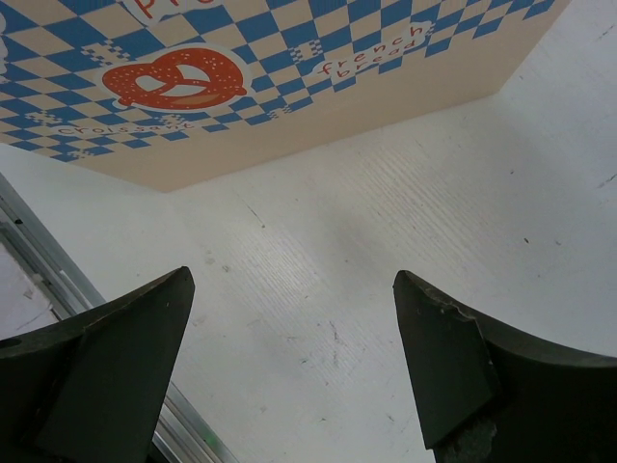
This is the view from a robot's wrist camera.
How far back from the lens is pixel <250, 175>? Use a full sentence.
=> Relative to the camera, pixel <250, 175> sits at a depth of 0.310 meters.
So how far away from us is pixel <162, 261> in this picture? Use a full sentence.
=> The camera is separated from pixel <162, 261> by 0.327 meters.
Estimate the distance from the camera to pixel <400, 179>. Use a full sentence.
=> Along the camera's viewing axis, pixel <400, 179> is 0.292 meters out.
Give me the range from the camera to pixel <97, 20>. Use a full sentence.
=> Pixel <97, 20> appears at a camera distance of 0.103 meters.
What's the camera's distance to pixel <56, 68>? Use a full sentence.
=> The image puts pixel <56, 68> at a depth of 0.121 meters.
